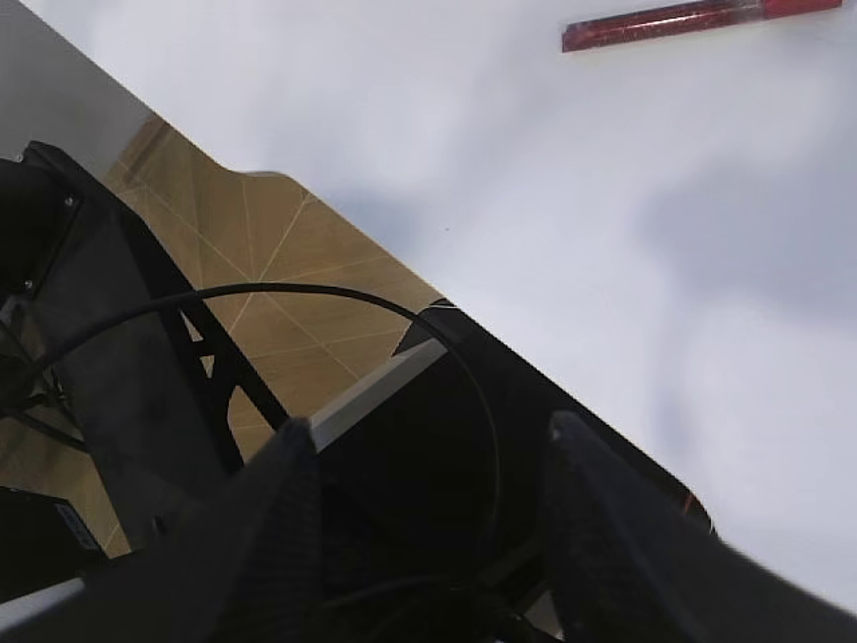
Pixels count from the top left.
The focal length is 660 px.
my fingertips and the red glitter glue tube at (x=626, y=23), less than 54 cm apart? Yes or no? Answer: Yes.
